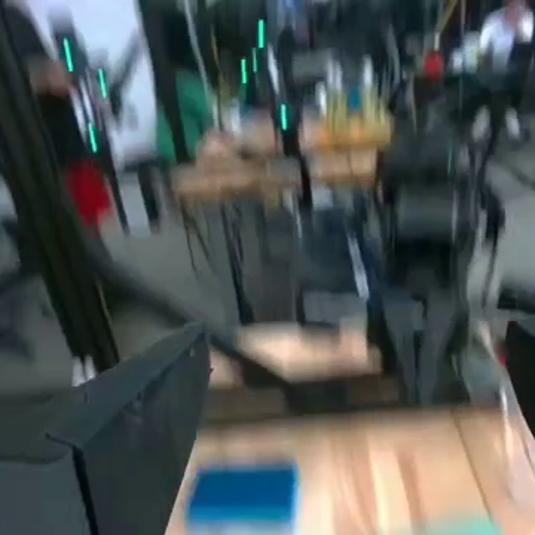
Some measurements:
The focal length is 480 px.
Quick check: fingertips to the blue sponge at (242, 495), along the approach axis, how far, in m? approximately 0.264 m
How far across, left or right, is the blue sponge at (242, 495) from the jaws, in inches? left by 3.6 in
